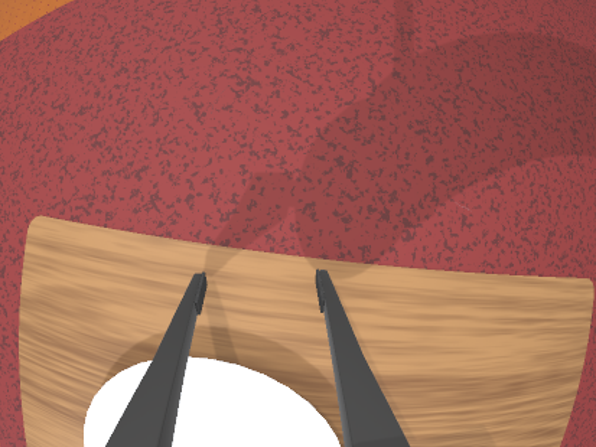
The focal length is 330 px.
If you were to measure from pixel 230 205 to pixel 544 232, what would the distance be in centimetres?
22.9

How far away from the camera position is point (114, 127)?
19.8cm

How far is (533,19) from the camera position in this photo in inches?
8.99

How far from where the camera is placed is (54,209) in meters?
0.19

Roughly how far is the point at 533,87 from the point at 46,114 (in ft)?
1.33

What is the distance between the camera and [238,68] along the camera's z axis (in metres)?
0.21

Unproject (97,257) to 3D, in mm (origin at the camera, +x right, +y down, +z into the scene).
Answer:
(-130, 24, 186)

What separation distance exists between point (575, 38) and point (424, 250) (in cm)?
31.7

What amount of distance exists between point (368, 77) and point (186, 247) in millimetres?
165

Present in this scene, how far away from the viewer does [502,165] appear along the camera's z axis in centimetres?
20.6

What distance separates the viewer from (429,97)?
20.9 centimetres

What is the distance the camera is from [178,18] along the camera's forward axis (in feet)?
0.69

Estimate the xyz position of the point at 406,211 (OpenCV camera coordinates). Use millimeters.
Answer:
(68, -7, 198)

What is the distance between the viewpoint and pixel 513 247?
199 millimetres

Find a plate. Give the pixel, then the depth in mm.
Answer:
[228, 428], 173 mm
